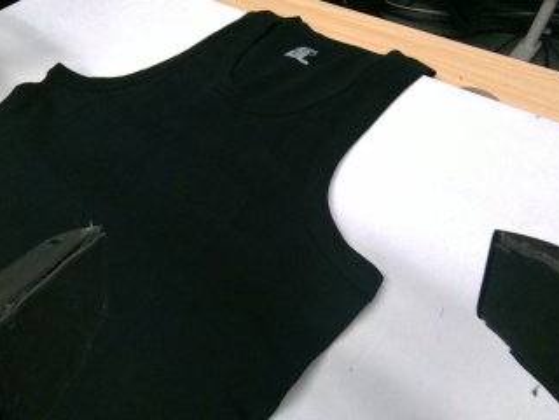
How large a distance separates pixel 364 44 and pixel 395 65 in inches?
3.28

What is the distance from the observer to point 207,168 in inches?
11.20

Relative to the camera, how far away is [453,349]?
0.20m

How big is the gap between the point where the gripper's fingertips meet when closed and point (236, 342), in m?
0.12

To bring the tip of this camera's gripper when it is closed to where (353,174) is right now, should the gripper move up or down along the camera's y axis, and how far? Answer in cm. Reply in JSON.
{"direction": "up", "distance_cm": 3.2}

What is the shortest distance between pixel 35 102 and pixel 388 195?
33.2 centimetres

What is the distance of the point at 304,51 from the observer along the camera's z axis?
366mm

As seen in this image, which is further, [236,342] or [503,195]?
[503,195]

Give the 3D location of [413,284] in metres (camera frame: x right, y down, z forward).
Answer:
(0.078, 0.043, 0.227)

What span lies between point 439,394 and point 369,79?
248 millimetres

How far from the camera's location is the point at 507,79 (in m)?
0.36

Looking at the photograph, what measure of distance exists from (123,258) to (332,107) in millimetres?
200

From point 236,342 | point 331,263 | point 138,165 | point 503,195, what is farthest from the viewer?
point 138,165

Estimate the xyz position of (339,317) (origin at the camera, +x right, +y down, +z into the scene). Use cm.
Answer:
(3.3, 6.0, 21.6)

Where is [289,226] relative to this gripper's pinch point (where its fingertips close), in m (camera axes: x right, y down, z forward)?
(0.005, 0.004, 0.139)

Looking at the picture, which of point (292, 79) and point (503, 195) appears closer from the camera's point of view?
point (503, 195)

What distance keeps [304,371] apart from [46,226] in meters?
0.20

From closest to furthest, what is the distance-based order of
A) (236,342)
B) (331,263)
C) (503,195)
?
(236,342)
(331,263)
(503,195)

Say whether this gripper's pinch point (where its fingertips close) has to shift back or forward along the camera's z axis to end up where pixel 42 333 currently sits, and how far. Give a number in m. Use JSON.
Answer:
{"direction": "back", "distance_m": 0.051}

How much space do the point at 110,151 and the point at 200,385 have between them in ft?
0.66

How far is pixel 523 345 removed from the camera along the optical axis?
8.5 centimetres

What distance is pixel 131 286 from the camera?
0.23m

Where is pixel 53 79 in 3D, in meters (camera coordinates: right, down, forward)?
(-0.227, -0.131, 0.364)

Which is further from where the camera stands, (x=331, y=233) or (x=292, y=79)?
(x=292, y=79)

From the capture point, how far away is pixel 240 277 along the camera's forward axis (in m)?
0.23

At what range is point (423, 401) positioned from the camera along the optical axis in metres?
0.19

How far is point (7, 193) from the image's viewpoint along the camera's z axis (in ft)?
0.93
